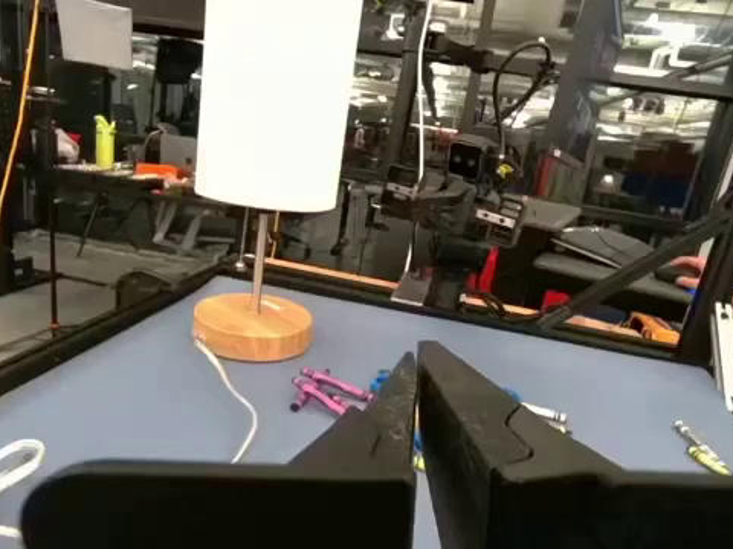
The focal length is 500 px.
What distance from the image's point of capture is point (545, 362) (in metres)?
0.661

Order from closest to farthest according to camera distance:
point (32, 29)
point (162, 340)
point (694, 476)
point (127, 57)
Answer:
point (694, 476), point (162, 340), point (32, 29), point (127, 57)

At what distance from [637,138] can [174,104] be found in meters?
3.260

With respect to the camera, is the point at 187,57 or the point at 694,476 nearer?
the point at 694,476

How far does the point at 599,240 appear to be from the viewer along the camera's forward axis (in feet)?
3.913

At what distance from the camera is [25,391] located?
41.3 centimetres

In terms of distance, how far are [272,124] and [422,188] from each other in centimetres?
20.0

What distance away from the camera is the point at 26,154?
2.015 m

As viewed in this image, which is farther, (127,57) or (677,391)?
(127,57)

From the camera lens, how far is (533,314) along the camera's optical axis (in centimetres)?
82.1

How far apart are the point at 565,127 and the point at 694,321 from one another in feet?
9.323

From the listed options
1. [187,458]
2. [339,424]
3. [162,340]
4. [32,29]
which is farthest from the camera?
[32,29]

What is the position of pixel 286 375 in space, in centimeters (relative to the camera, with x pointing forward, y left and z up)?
(51.4, 8.4, -10.6)

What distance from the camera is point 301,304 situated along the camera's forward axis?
733 millimetres

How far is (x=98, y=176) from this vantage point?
2060 millimetres

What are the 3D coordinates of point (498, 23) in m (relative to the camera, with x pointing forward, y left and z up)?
(3.419, -0.906, 1.729)

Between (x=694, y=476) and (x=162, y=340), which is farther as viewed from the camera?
(x=162, y=340)

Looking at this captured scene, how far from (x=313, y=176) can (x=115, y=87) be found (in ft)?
11.806

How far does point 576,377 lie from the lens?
626 millimetres

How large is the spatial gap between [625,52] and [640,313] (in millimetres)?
3081

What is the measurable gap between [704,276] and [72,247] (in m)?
3.849

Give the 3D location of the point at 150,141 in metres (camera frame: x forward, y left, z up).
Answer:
(2.442, 1.080, 0.666)

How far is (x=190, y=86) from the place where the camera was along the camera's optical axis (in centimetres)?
356.0
